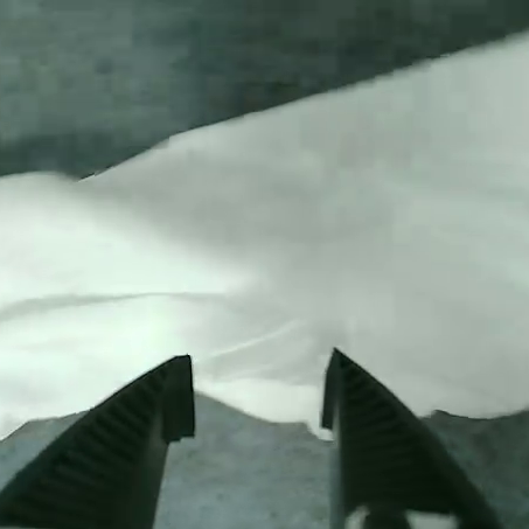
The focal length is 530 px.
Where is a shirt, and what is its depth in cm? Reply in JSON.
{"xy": [319, 234], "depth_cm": 19.6}
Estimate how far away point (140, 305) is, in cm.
20.6
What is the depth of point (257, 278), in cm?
20.2
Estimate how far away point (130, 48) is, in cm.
18.1
